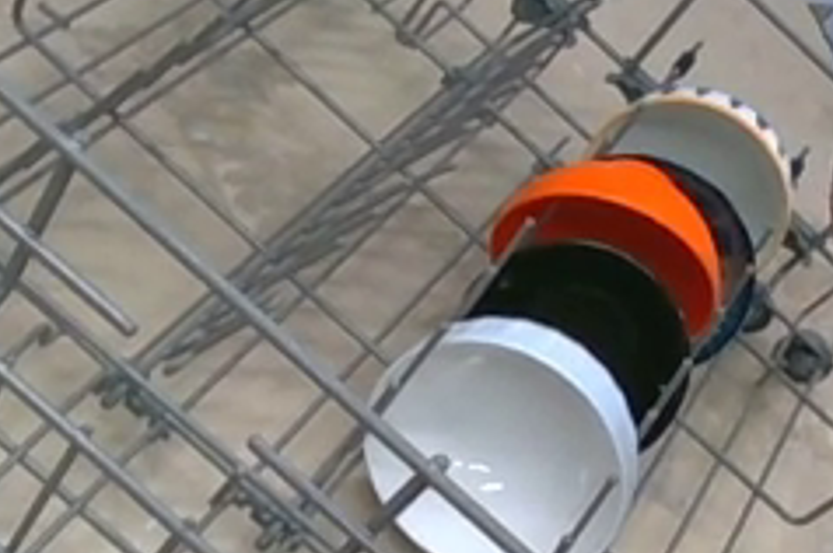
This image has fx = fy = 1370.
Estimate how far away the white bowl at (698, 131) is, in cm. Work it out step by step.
True span ~ 9.6 cm
Edge pixels: (632, 107), (788, 202)
Span in pixels = sqrt((788 - 632)**2 + (202 - 107)**2) = 183 px
Depth = focal length * true span / span in pixels = 1370 * 9.6 / 183 = 71.9 cm
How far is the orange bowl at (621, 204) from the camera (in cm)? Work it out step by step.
True span ~ 9.8 cm
Edge pixels: (521, 191), (719, 269)
Span in pixels = sqrt((719 - 521)**2 + (269 - 191)**2) = 213 px
Depth = focal length * true span / span in pixels = 1370 * 9.8 / 213 = 63.0 cm
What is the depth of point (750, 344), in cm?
82.8
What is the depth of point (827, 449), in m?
0.817
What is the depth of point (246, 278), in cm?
65.7
